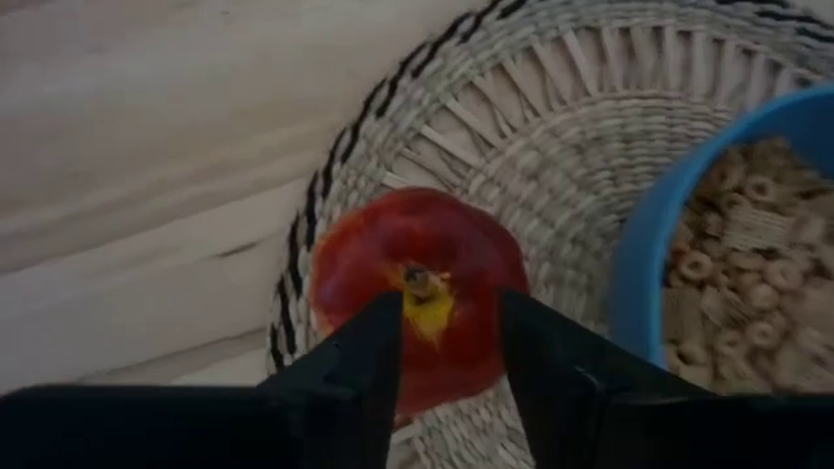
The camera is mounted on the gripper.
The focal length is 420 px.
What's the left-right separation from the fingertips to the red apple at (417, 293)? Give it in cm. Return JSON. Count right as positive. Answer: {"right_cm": -1.1}
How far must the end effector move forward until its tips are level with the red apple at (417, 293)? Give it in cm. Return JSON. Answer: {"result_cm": 0.6}
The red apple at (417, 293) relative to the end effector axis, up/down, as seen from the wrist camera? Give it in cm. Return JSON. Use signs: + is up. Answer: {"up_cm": 0.2}
